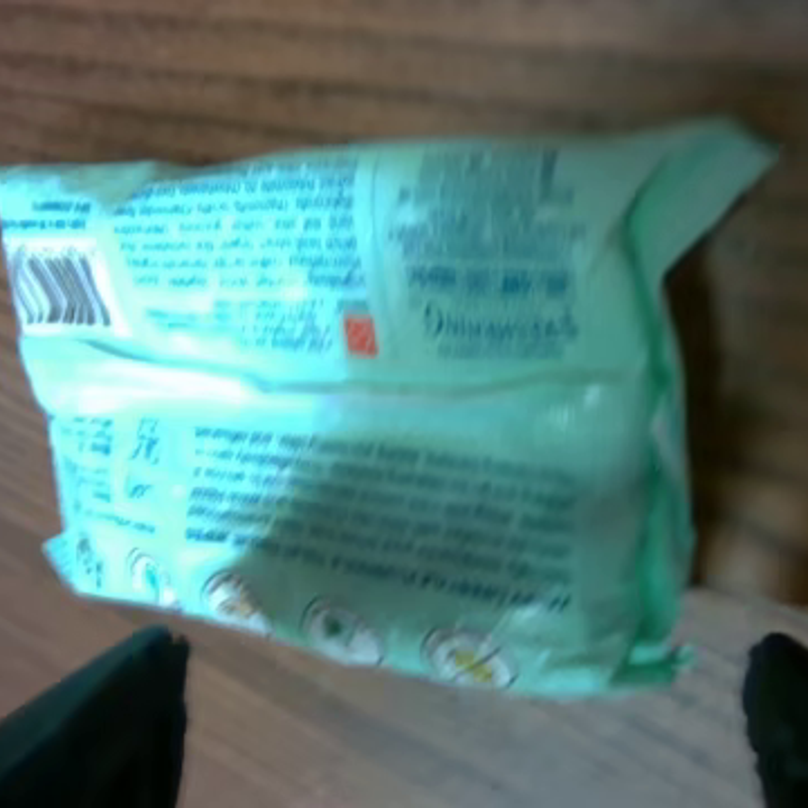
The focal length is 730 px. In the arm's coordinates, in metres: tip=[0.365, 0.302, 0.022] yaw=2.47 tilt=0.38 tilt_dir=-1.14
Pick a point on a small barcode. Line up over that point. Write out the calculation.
Small barcode: pixel (54, 279)
Where the gripper would land: (483, 667)
Error right in the image ≈ -0.072 m
Error up in the image ≈ 0.047 m
Image right, in the arm's axes = (cos(yaw), sin(yaw)) = (cos(2.47), sin(2.47)) = (-0.783, 0.622)
Image up, in the arm's axes = (-sin(yaw), cos(yaw)) = (-0.622, -0.783)
Move = error right * image right + error up * image up = -0.072 * (-0.783, 0.622) + 0.047 * (-0.622, -0.783) = (0.027, -0.082) m
Goal = tip + move = (0.365, 0.302) + (0.027, -0.082) = (0.392, 0.220) m
Distance to move = sqrt(0.027^2 + (-0.082)^2) = 0.086 m
Lined up before moving (within 0.02 m)? 0.086 >= 0.02, so no
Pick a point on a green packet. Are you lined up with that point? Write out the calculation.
Green packet: pixel (349, 340)
Where the gripper would land: (483, 667)
Error right in the image ≈ -0.020 m
Error up in the image ≈ 0.041 m
Image right, in the arm's axes = (cos(yaw), sin(yaw)) = (cos(2.47), sin(2.47)) = (-0.783, 0.622)
Image up, in the arm's axes = (-sin(yaw), cos(yaw)) = (-0.622, -0.783)
Move = error right * image right + error up * image up = -0.020 * (-0.783, 0.622) + 0.041 * (-0.622, -0.783) = (-0.010, -0.045) m
Goal = tip + move = (0.365, 0.302) + (-0.010, -0.045) = (0.355, 0.257) m
Distance to move = sqrt((-0.010)^2 + (-0.045)^2) = 0.046 m
Lined up (within 0.02 m)? 0.046 >= 0.02, so no
